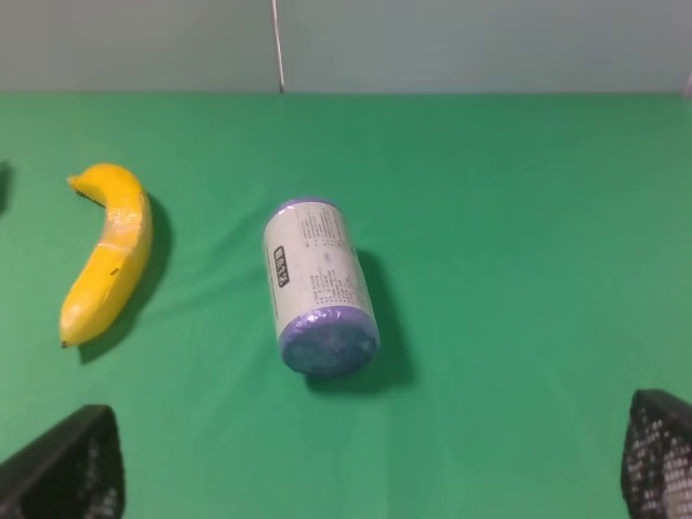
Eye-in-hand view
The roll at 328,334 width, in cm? Something like 6.0 cm.
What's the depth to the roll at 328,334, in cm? Its depth is about 39.1 cm.
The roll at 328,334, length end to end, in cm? I'd guess 12.6 cm.
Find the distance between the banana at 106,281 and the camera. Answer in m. 0.449 m from the camera.
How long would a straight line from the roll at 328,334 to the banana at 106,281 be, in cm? Close to 16.5 cm.
